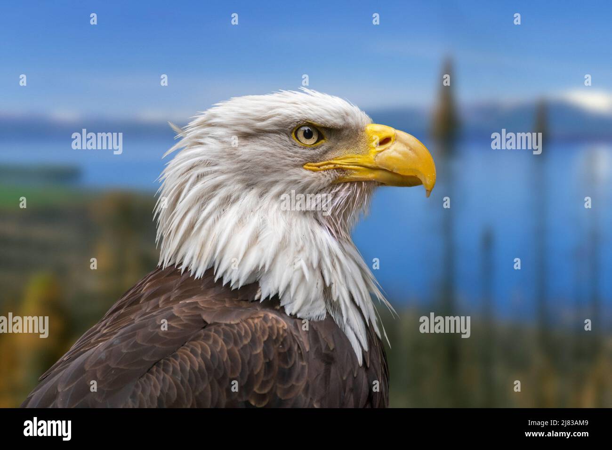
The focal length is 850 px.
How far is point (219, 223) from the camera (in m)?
0.478
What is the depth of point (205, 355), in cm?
43.2
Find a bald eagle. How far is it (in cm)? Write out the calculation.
Position in the image: (251, 267)
Endpoints: (144, 405), (367, 117)
Size in the image = sqrt((367 - 144)**2 + (405 - 117)**2) = 364 px
Actual size ~ 20.5 cm
Distance from the camera = focal length * actual size / size in the image = 850 * 20.5 / 364 = 47.9 cm
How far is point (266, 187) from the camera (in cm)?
48.2
